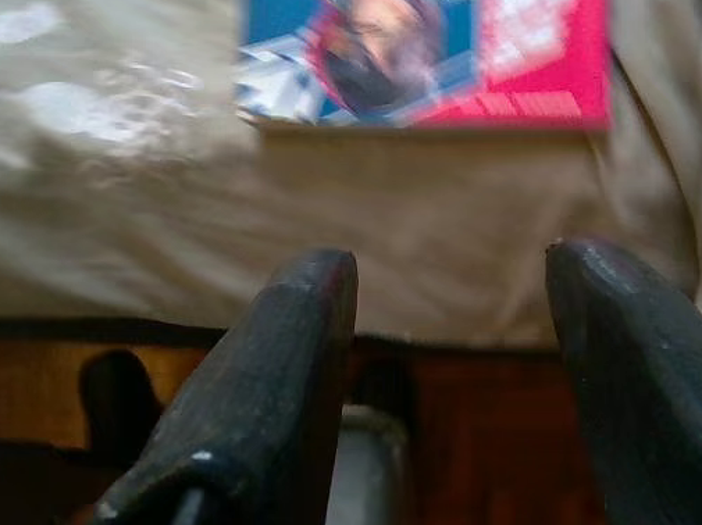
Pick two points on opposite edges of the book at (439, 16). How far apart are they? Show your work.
Actual span ~ 13.9 cm
Opposite edges: (246, 16), (605, 16)
Span in the image = 605 - 246 = 359 px
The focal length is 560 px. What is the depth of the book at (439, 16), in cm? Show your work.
Distance from the camera = focal length * actual span / span in the image = 560 * 13.9 / 359 = 21.7 cm
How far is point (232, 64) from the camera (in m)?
0.22
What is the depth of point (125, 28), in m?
0.22
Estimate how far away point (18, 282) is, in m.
0.26
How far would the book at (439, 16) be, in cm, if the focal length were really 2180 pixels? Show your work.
Distance from the camera = focal length * actual span / span in the image = 2180 * 13.9 / 359 = 84.4 cm
